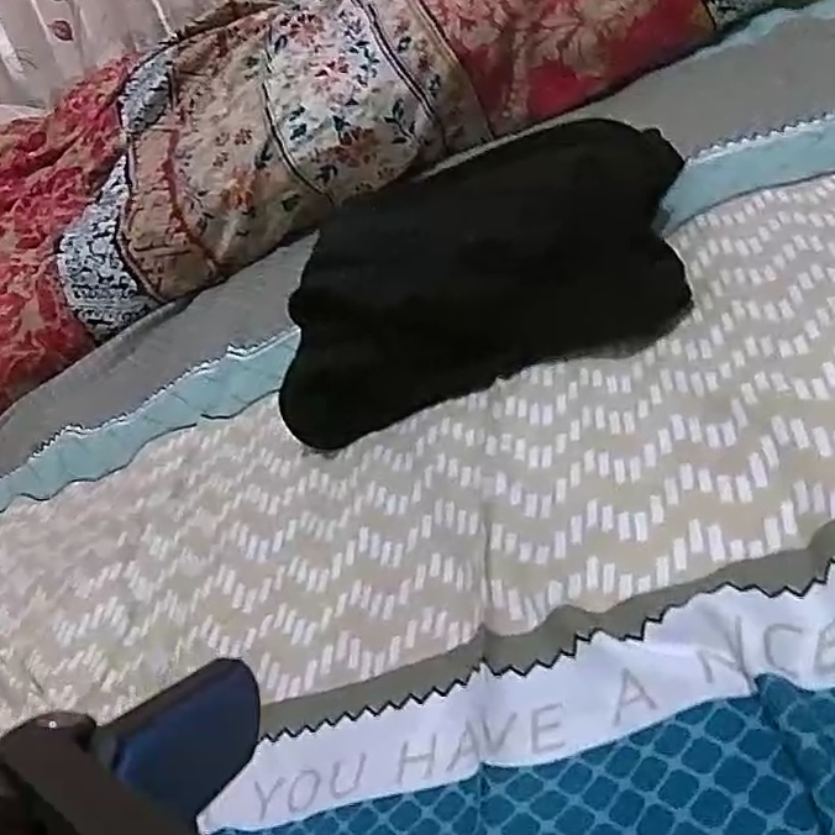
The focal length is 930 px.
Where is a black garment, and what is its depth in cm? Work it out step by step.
Location: (498, 264)
Opposite edges: (301, 339), (655, 213)
Span in pixels = sqrt((655 - 301)^2 + (339 - 213)^2) = 376 px
Real span ≈ 19.4 cm
Depth = focal length * real span / span in pixels = 930 * 19.4 / 376 = 48.0 cm
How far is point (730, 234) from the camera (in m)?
0.462
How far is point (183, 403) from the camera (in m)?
0.614
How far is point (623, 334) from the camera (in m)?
0.439
